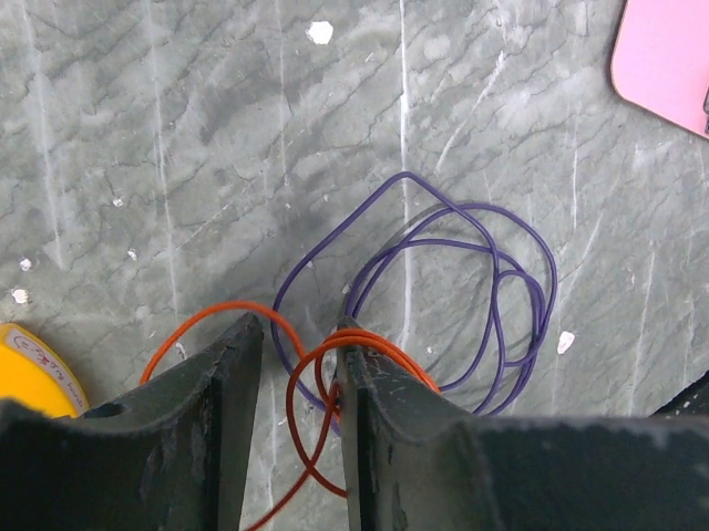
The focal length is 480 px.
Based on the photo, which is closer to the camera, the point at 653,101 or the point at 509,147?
the point at 509,147

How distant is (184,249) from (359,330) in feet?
0.184

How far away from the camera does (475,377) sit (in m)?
0.195

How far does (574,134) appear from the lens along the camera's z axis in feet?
0.617

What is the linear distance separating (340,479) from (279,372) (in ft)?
0.176

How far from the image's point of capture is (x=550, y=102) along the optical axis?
0.590 feet

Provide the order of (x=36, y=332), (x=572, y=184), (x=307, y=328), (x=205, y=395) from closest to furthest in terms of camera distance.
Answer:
1. (x=205, y=395)
2. (x=36, y=332)
3. (x=307, y=328)
4. (x=572, y=184)

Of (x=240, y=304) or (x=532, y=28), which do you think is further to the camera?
(x=532, y=28)

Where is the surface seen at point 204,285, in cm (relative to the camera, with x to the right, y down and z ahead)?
(-4.5, 0.6, 14.1)

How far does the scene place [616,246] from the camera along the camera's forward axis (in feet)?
0.694

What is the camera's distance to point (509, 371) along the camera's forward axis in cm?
20.2

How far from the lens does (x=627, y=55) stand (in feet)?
0.614

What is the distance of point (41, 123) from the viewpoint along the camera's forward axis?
0.114 m

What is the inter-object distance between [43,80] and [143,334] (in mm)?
72

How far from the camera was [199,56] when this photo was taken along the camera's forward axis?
0.416 ft

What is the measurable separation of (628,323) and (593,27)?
0.128m

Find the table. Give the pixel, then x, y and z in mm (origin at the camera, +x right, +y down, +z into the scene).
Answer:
(125,166), at (-62, -27, 125)

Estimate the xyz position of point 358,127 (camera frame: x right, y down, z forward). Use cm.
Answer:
(0.1, -4.3, 15.1)
